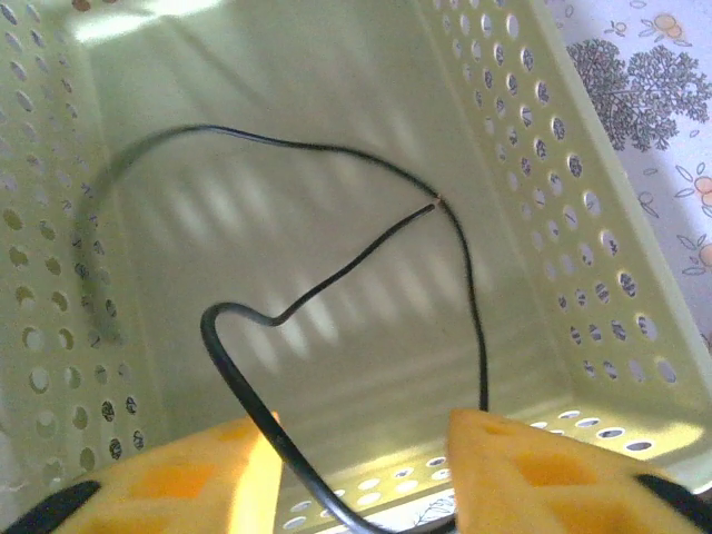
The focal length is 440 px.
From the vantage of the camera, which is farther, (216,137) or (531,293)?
(216,137)

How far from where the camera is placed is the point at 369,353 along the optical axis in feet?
0.683

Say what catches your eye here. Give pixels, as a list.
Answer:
- black cable (334, 150)

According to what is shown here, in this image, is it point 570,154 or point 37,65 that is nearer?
point 570,154

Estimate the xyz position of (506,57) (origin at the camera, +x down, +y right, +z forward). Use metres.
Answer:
(-0.085, 0.060, 0.175)

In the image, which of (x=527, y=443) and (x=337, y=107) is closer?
(x=527, y=443)

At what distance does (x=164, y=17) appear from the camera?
24.2 cm

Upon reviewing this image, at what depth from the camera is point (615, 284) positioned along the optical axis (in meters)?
0.151

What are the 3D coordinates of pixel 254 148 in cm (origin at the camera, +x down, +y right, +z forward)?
(-6.2, -5.5, 22.9)

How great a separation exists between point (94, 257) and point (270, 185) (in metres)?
0.088

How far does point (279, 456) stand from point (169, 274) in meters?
0.158

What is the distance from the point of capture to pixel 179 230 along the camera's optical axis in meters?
0.221

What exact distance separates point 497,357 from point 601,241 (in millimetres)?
77

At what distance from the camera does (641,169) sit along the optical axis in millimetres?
224

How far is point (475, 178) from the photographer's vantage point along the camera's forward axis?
0.725 ft

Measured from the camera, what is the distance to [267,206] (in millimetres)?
223

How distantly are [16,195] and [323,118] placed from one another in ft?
0.459

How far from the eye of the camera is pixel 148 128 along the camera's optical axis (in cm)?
23.2
